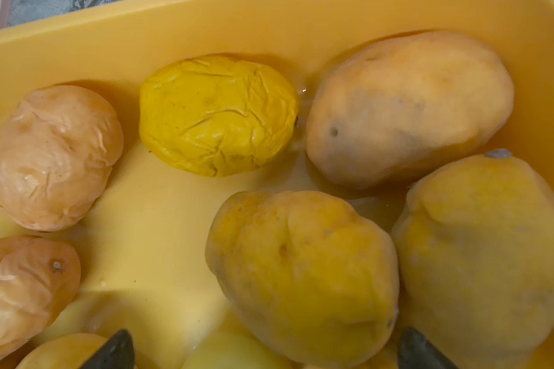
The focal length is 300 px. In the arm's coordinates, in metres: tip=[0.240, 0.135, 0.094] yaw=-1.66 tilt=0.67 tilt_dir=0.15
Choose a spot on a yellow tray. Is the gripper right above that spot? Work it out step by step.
Yellow tray: pixel (351, 9)
Where the gripper would land: (278, 331)
Offset right in the picture ≈ 0.033 m
Offset up in the picture ≈ 0.128 m
Picture right, in the arm's axes = (cos(yaw), sin(yaw)) = (cos(-1.66), sin(-1.66)) = (-0.089, -0.996)
Picture up, in the arm's axes = (-sin(yaw), cos(yaw)) = (0.996, -0.089)
Move = offset right · picture right + offset up · picture up = 0.033 · (-0.089, -0.996) + 0.128 · (0.996, -0.089) = (0.125, -0.044) m
Target = tip + move = (0.240, 0.135) + (0.125, -0.044) = (0.365, 0.091) m
Distance to move = √(0.125² + (-0.044)²) = 0.133 m
Lined up (within 0.02 m)? 0.133 ≥ 0.02, so no
